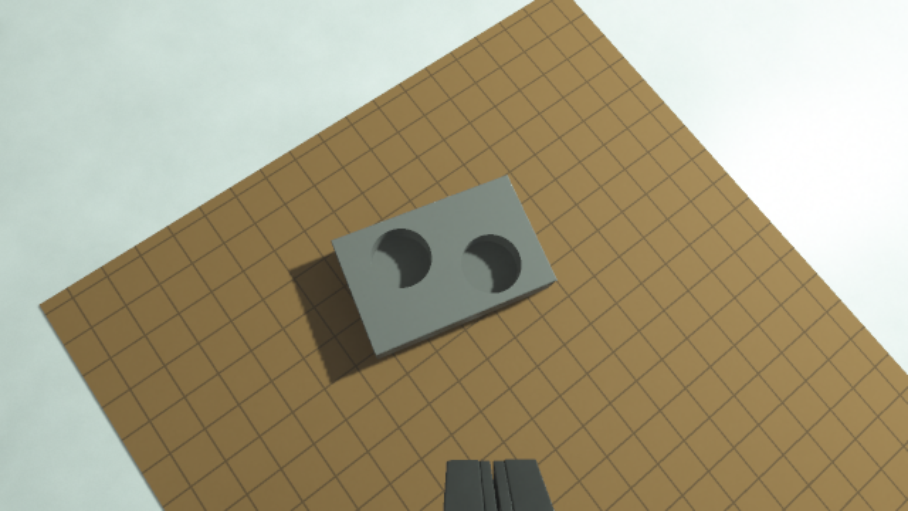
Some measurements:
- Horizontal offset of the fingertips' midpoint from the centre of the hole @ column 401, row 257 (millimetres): 110
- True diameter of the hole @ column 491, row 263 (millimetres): 36
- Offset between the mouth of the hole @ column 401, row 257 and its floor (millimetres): 17
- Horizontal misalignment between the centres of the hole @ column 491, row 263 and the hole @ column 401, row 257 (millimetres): 54
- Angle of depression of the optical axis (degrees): 74
